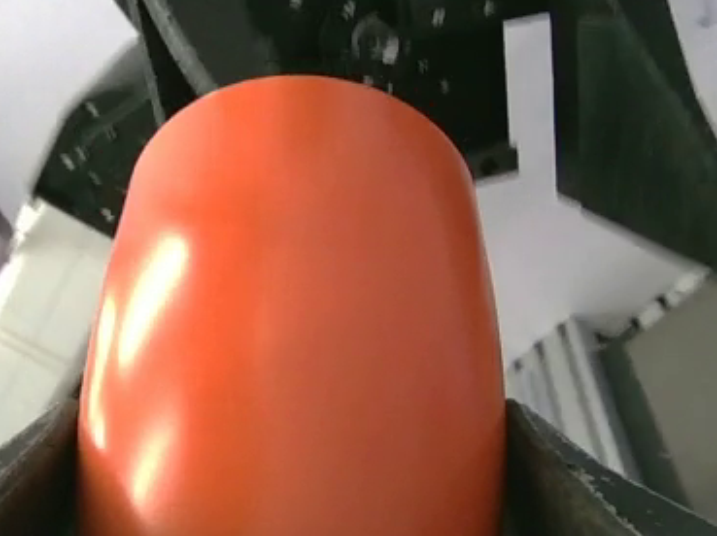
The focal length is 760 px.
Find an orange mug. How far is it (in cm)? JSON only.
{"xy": [292, 439], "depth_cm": 10.3}
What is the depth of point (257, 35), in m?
0.161
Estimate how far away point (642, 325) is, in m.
0.661
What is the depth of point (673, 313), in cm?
60.7
